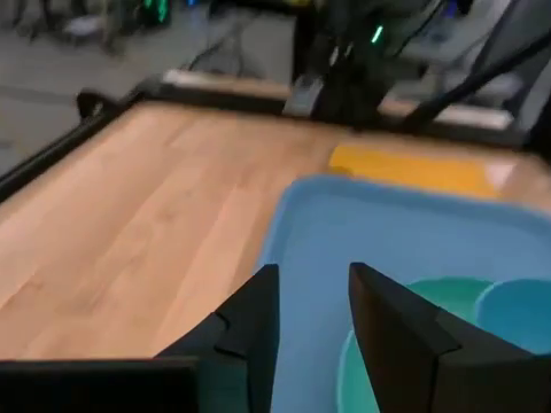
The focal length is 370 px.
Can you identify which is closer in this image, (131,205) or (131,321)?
(131,321)

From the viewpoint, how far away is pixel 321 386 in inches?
11.32

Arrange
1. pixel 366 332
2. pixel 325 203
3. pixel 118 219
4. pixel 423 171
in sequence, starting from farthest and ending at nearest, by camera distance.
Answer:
1. pixel 423 171
2. pixel 325 203
3. pixel 118 219
4. pixel 366 332

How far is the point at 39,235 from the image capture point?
1.327 ft

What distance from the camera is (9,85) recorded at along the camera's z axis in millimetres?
3006

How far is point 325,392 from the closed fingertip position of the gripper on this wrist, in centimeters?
21.5

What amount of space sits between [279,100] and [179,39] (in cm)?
427.9

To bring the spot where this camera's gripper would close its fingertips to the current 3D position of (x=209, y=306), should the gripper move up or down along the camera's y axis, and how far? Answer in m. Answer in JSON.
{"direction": "down", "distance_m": 0.073}

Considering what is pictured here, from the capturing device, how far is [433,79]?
91.5 centimetres

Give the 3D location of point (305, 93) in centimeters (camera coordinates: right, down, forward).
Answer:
(6.0, -22.4, 74.0)

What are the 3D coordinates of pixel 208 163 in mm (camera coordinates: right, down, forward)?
(-99, -64, 552)

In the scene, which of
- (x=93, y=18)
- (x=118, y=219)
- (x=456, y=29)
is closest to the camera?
(x=118, y=219)

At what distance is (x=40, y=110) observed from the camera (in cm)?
264.9

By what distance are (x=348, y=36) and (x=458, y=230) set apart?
11.87 inches

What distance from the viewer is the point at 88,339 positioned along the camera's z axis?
30.8 cm

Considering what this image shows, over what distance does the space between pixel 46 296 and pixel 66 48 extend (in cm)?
441.0

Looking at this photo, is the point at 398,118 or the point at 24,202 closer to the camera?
the point at 24,202

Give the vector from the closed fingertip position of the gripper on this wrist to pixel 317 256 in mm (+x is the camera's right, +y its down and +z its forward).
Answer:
(35, 34, 295)

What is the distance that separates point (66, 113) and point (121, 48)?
1.72 meters

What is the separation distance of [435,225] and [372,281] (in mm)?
412

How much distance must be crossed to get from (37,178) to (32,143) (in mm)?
2154

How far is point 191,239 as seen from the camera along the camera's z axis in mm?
416

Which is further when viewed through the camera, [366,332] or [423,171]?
[423,171]

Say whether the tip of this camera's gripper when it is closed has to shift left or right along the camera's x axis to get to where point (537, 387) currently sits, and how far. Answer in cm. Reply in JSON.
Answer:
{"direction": "right", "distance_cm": 1.7}

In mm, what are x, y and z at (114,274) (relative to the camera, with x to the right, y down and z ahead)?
(-160, 68, 366)

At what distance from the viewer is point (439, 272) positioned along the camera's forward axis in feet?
1.30

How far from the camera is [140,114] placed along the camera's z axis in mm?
675
